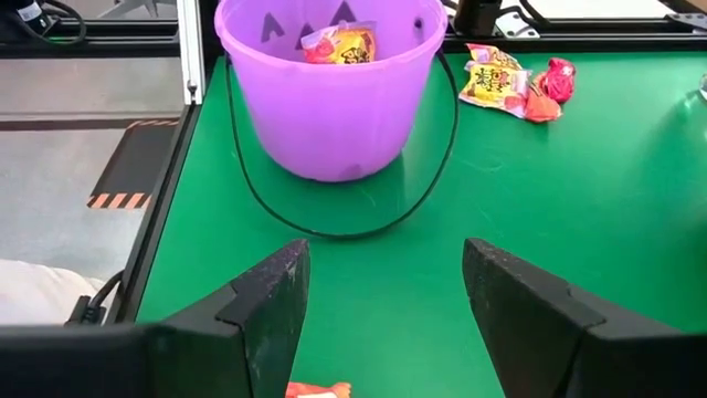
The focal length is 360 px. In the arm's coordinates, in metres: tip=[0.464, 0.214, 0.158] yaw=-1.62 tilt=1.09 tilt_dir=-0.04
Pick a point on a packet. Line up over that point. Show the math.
Packet: pixel (343, 43)
Going straight down, the gripper lands at: (372, 392)
Gap right in the image ≈ -0.022 m
Gap up in the image ≈ 0.278 m
Image right, in the arm's axes = (cos(yaw), sin(yaw)) = (cos(-1.62), sin(-1.62)) = (-0.049, -0.999)
Image up, in the arm's axes = (-sin(yaw), cos(yaw)) = (0.999, -0.049)
Move = gap right * image right + gap up * image up = -0.022 * (-0.049, -0.999) + 0.278 * (0.999, -0.049) = (0.279, 0.008) m
Goal = tip + move = (0.464, 0.214) + (0.279, 0.008) = (0.743, 0.222) m
Length of the move = sqrt(0.279^2 + 0.008^2) = 0.279 m
Lined up to begin with (within 0.02 m)? 0.279 >= 0.02, so no
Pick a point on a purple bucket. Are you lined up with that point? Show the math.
Purple bucket: pixel (333, 111)
Going straight down, the gripper lands at: (372, 392)
Gap right in the image ≈ -0.025 m
Gap up in the image ≈ 0.148 m
Image right, in the arm's axes = (cos(yaw), sin(yaw)) = (cos(-1.62), sin(-1.62)) = (-0.049, -0.999)
Image up, in the arm's axes = (-sin(yaw), cos(yaw)) = (0.999, -0.049)
Move = gap right * image right + gap up * image up = -0.025 * (-0.049, -0.999) + 0.148 * (0.999, -0.049) = (0.149, 0.018) m
Goal = tip + move = (0.464, 0.214) + (0.149, 0.018) = (0.613, 0.232) m
Length of the move = sqrt(0.149^2 + 0.018^2) = 0.150 m
Lined up (within 0.02 m)? 0.150 >= 0.02, so no
